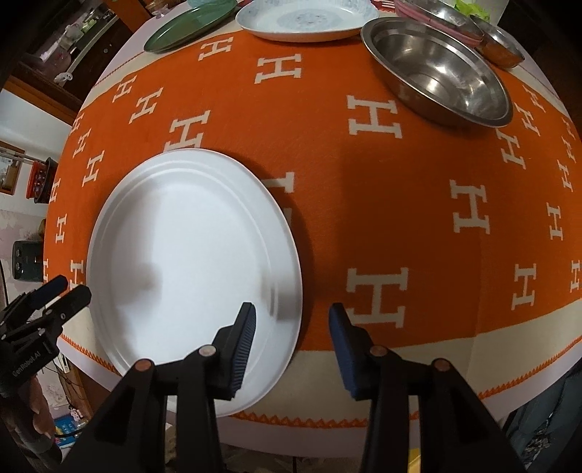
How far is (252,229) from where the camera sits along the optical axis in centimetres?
14.6

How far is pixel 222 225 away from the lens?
15.6 centimetres

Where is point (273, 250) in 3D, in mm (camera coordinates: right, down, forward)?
(-12, 0, 138)

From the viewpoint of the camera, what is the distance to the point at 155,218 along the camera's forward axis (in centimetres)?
16.7

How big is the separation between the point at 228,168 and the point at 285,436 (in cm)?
22.5

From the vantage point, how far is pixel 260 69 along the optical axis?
172mm

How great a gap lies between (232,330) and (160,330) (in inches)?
4.75

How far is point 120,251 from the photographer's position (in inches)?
6.75

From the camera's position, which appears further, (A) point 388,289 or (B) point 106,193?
(B) point 106,193

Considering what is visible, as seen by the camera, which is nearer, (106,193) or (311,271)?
(311,271)

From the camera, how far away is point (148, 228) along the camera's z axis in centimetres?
16.8

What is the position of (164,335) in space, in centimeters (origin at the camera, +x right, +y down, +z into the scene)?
(-11.1, 7.4, 16.1)

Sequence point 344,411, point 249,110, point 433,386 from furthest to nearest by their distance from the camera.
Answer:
point 249,110
point 344,411
point 433,386

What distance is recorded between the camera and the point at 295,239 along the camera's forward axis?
0.510 feet

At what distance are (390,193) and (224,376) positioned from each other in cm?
15.3

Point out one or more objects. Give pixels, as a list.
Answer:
- pink dish (441, 27)
- big steel bowl (436, 69)

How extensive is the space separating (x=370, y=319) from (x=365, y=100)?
18.1cm

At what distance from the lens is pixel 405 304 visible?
142 millimetres
